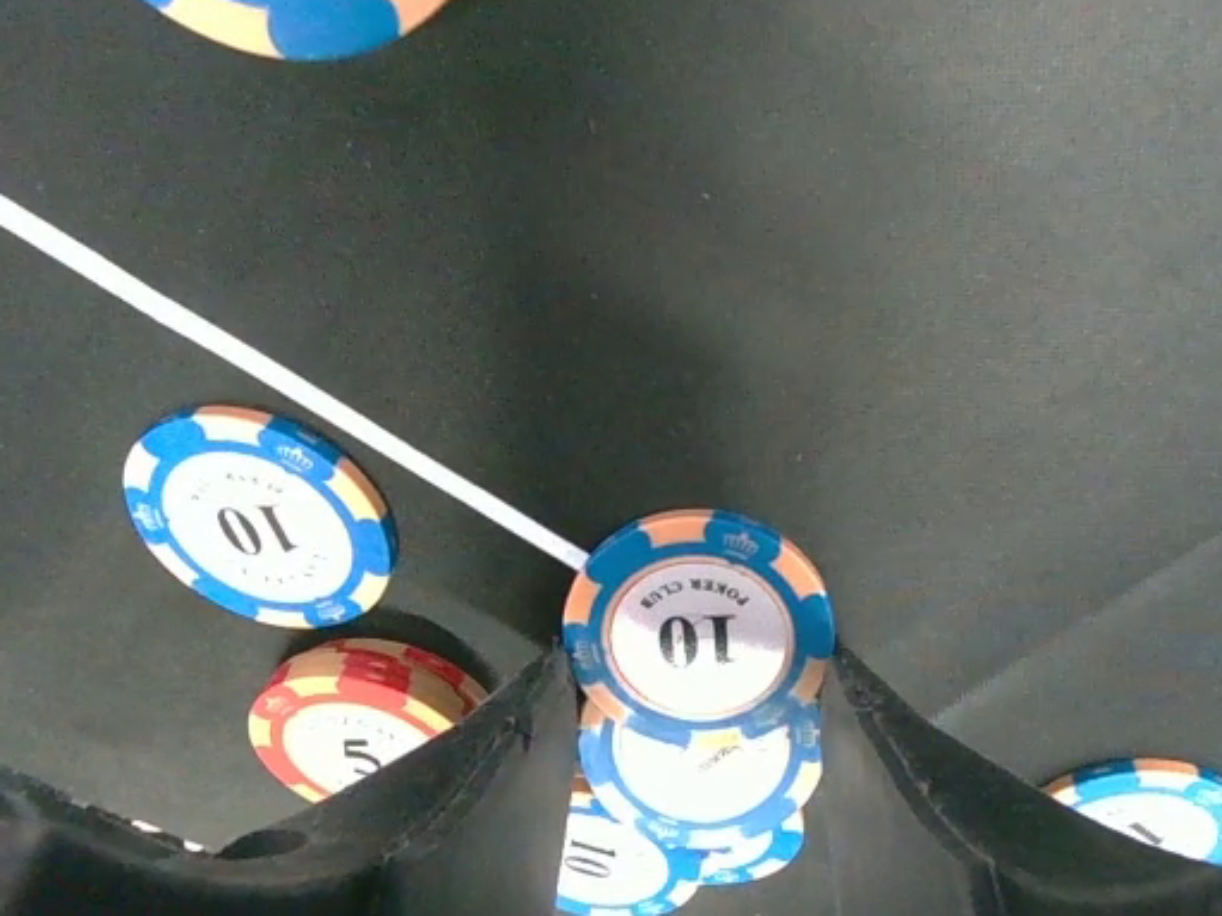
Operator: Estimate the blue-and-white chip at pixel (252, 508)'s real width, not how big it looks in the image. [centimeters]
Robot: I'd put it at 3.9 cm.
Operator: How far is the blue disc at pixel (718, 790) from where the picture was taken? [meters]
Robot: 0.148 m.
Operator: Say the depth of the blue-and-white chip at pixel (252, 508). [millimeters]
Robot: Close to 136 mm.
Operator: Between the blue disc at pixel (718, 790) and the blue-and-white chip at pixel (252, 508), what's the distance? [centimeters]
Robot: approx 8.2 cm
